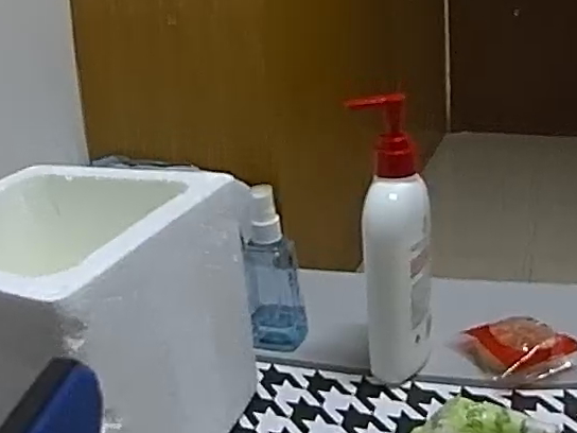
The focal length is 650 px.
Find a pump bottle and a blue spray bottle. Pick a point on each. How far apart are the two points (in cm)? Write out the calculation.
Pump bottle: pixel (396, 263), depth: about 42.2 cm
Blue spray bottle: pixel (270, 279), depth: about 49.0 cm
Offset in the image plane: about 9.5 cm
Depth offset = 49.0 - 42.2 = 6.8 cm
Straight-line distance = sqrt(offset in the image plane^2 + depth offset^2) = sqrt(9.5^2 + 6.8^2) = 11.7 cm
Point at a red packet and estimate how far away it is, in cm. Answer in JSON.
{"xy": [523, 345], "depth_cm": 44.7}
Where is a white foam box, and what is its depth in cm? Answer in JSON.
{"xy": [72, 306], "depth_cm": 25.5}
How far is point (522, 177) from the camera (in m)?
3.189
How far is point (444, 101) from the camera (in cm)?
397.2
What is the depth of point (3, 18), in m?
1.380
